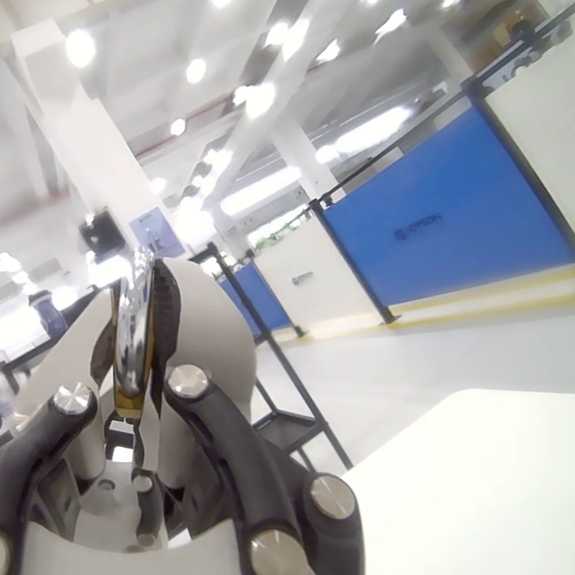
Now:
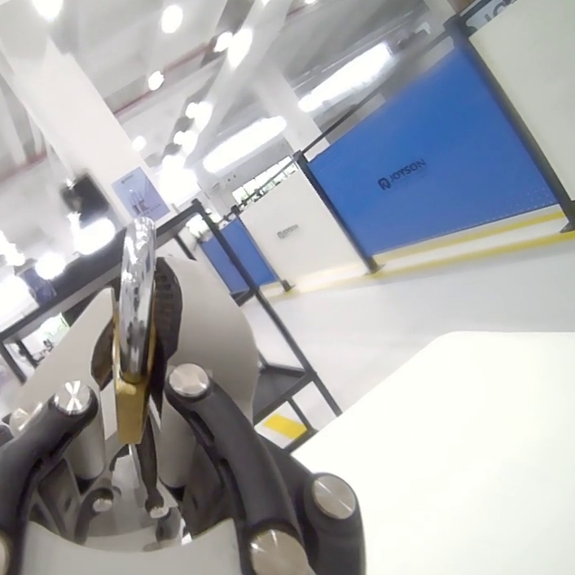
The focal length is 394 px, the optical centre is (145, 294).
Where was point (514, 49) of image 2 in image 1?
[530, 109]
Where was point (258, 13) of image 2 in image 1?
[279, 68]
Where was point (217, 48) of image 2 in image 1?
[236, 99]
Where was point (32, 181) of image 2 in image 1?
[52, 216]
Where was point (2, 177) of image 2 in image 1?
[23, 210]
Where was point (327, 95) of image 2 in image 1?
[344, 148]
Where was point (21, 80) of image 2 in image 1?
[50, 120]
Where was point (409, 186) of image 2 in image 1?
[425, 238]
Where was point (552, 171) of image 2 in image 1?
[570, 229]
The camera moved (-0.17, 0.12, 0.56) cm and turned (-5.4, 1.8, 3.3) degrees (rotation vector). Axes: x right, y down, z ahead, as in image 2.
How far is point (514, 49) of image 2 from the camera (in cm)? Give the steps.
Same point in image 1: (530, 109)
Lens distortion: too large to triangulate
Depth ≈ 157.1 cm
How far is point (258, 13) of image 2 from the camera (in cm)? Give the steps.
Same point in image 1: (279, 68)
Lens distortion: too large to triangulate
Depth ≈ 480.9 cm
